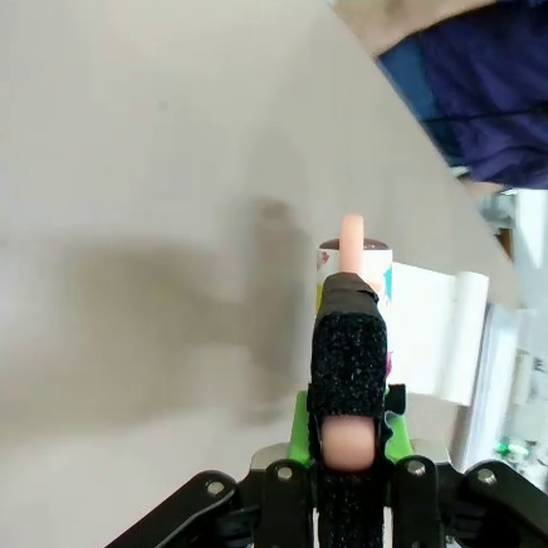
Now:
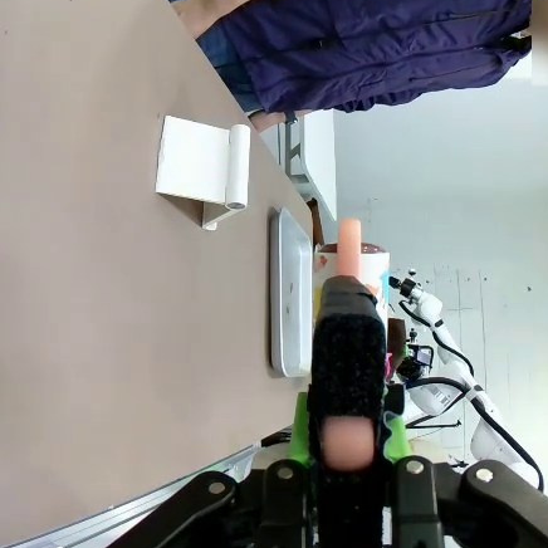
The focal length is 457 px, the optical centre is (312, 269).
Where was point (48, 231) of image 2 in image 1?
hidden
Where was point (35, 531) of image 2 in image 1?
out of view
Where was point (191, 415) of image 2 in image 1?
out of view
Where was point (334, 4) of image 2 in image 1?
out of view
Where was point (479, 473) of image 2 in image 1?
on the gripper
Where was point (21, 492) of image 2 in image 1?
out of view
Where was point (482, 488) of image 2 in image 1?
on the gripper
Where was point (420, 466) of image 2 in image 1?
on the gripper
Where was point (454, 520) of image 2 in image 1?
on the gripper
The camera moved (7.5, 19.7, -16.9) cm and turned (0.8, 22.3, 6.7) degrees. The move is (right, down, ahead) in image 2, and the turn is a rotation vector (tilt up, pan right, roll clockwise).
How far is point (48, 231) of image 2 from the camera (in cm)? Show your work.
Same point in image 1: hidden, so can't triangulate
Depth: about 32.8 cm
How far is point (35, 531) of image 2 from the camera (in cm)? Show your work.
Same point in image 1: out of view, so can't triangulate
Depth: about 27.0 cm
